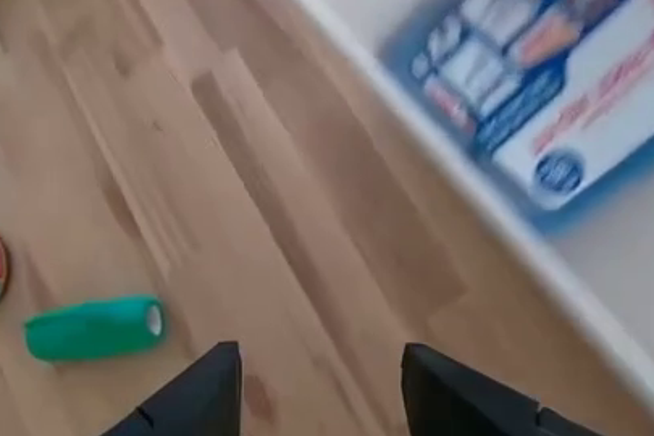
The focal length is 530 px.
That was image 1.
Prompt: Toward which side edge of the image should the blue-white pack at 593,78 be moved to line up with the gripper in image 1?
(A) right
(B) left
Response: (B) left

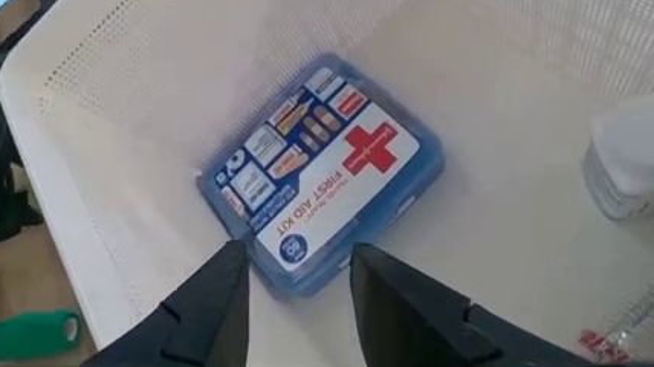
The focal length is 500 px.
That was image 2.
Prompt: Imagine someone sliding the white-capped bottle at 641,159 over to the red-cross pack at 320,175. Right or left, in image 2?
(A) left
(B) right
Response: (A) left

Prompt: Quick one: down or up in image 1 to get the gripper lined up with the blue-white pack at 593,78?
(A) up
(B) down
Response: (A) up

